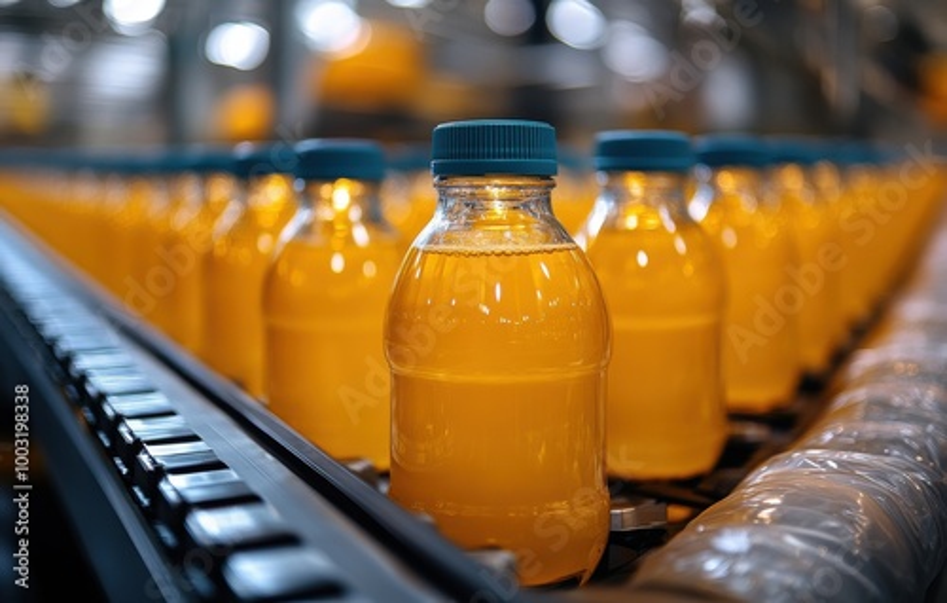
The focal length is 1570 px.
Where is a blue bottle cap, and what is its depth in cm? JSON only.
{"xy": [493, 148], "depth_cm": 47.2}
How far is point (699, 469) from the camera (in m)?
0.592
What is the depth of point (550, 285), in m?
0.504
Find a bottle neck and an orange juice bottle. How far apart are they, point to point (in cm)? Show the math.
Bottle neck: pixel (495, 213), depth ≈ 51.7 cm
Orange juice bottle: pixel (502, 359), depth ≈ 50.0 cm
Gap in the image plane ≈ 4.8 cm
Depth gap = 51.7 − 50.0 = 1.7 cm
Distance = √(gap in the image plane² + depth gap²) = √(4.8² + 1.7²) = 5.1 cm
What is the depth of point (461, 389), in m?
0.502
